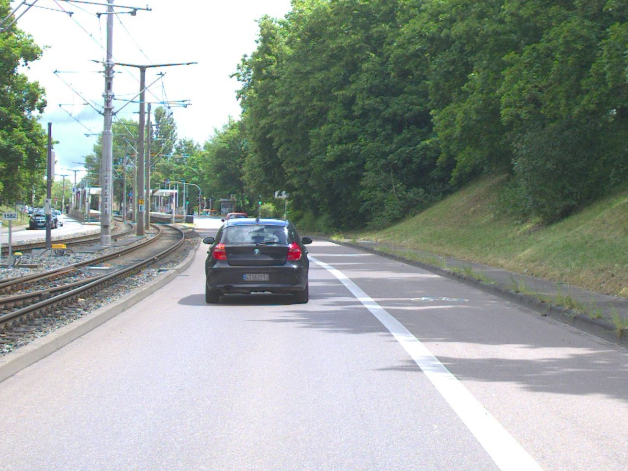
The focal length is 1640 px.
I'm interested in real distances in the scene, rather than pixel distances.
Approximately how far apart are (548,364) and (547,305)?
8.99m

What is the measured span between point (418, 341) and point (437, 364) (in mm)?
3061

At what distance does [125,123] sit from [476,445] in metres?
57.4

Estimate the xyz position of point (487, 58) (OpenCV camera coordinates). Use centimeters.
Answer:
(669, -680, 6340)

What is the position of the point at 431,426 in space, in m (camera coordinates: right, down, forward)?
(0.84, 1.35, 11.65)

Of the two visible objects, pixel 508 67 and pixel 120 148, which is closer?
pixel 508 67

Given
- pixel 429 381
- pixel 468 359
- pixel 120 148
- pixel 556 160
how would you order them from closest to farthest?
1. pixel 429 381
2. pixel 468 359
3. pixel 556 160
4. pixel 120 148

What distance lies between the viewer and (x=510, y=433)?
1139 cm

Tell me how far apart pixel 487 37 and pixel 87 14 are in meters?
21.5

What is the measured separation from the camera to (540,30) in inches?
2043

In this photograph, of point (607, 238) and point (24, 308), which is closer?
point (24, 308)

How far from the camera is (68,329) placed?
20476 millimetres

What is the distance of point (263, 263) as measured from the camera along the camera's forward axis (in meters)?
26.0

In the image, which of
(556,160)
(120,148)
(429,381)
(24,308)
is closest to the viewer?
(429,381)

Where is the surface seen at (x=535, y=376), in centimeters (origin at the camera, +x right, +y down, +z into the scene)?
(209, 132, 1545)

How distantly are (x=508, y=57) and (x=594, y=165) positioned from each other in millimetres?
9200

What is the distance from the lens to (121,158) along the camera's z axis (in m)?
67.1

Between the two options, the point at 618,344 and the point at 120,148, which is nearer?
the point at 618,344

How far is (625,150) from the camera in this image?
162 feet

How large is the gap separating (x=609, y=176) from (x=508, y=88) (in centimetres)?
1054

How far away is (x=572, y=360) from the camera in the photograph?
17172 millimetres

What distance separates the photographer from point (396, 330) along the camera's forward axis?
68.3 ft

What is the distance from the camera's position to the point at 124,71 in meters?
67.3
